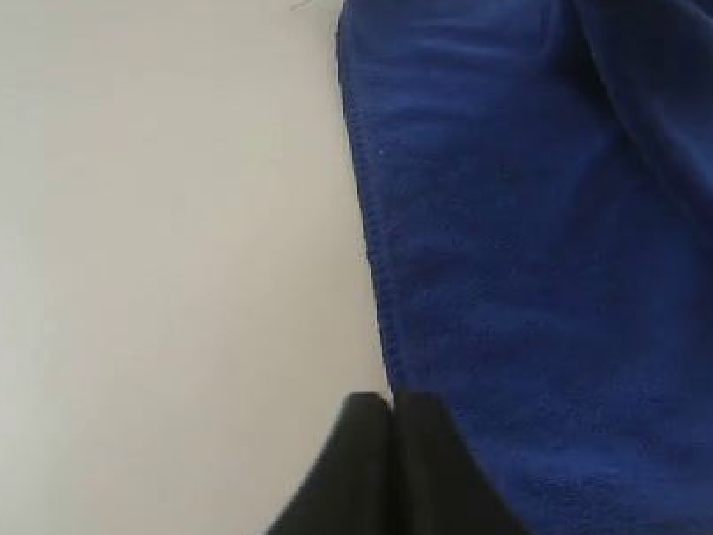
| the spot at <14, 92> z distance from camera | 36 cm. |
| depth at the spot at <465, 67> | 38 cm. |
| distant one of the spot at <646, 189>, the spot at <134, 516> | The spot at <646, 189>. |
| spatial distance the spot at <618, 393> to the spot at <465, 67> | 17 cm. |
